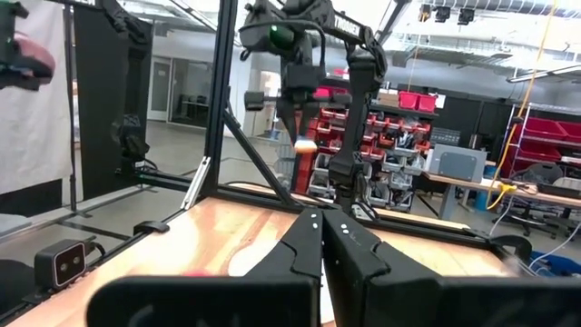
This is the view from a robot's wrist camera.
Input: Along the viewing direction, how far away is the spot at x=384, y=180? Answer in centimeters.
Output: about 220.9 centimeters
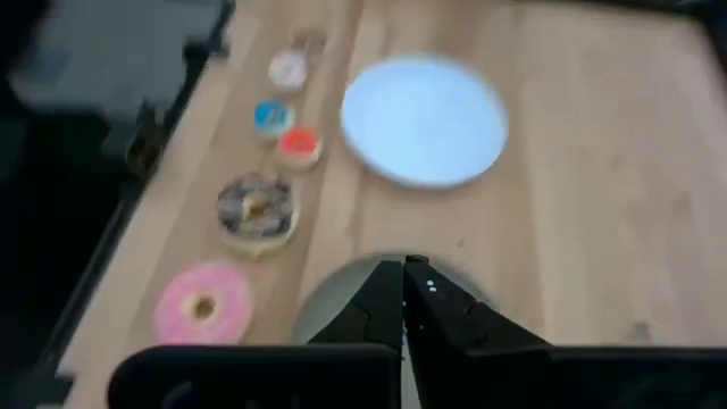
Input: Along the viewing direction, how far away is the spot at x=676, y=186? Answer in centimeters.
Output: about 43.5 centimeters
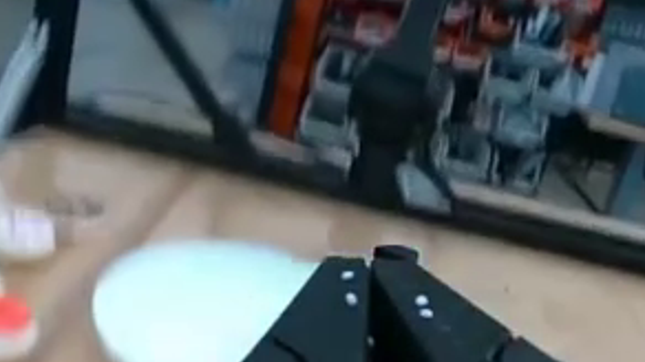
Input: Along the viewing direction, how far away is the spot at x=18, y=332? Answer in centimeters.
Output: about 37.9 centimeters
